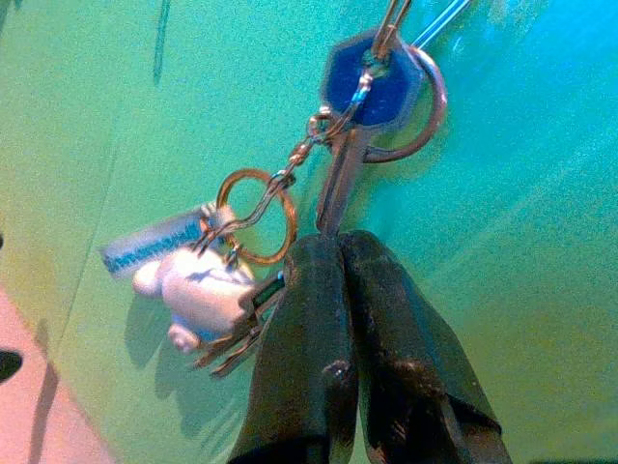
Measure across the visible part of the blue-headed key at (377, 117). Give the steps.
Physical size ≈ 2.5 cm
Opposite edges: (330, 116), (440, 120)
Apparent size = √((440 − 330)² + (120 − 116)²) = 110 px
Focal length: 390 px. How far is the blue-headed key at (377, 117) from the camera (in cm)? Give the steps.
Depth = focal length × physical size / apparent size = 390 × 2.5 / 110 = 8.9 cm
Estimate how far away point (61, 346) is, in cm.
23.7
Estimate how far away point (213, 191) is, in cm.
13.2
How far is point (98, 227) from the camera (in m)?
0.181
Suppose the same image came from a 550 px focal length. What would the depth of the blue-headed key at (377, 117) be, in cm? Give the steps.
Depth = focal length × physical size / apparent size = 550 × 2.5 / 110 = 12.5 cm
